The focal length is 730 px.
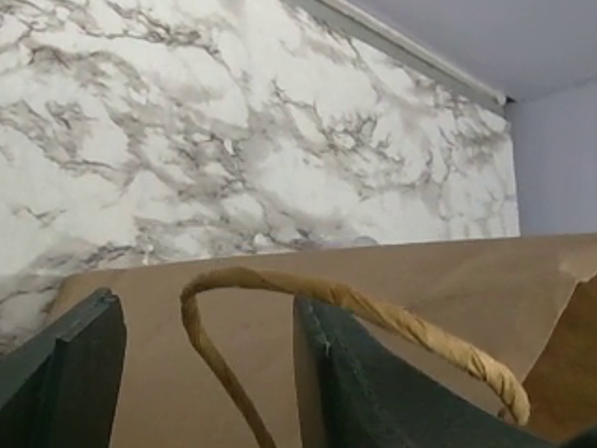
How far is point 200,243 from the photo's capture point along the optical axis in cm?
49.7

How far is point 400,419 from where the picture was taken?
8.2 centimetres

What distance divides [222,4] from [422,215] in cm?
30.5

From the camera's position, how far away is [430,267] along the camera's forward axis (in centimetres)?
21.8

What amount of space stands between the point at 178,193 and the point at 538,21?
47.1 cm

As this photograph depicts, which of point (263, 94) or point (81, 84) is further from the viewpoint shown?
point (263, 94)

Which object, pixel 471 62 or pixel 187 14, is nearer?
pixel 187 14

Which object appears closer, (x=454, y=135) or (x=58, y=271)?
(x=58, y=271)

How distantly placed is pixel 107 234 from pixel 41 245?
46mm

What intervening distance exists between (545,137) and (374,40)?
356 mm

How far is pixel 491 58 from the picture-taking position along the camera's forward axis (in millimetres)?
855

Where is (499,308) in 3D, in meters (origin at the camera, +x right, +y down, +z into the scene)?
(0.048, 0.020, 0.181)

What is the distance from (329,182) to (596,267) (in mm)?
444

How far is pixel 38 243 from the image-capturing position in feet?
1.31

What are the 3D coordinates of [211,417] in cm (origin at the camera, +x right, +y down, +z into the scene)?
(-2.3, 5.0, 18.9)

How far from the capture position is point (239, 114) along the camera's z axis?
1.797 feet

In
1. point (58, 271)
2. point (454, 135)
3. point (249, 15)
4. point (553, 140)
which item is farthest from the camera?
point (553, 140)

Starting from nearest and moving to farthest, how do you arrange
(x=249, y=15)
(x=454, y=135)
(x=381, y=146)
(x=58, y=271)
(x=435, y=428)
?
(x=435, y=428), (x=58, y=271), (x=249, y=15), (x=381, y=146), (x=454, y=135)

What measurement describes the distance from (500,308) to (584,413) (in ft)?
0.46

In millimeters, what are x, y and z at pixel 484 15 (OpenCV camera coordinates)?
(186, -210, 749)

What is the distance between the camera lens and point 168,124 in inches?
19.26

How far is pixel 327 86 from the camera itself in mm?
643

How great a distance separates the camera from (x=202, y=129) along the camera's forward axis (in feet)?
1.68
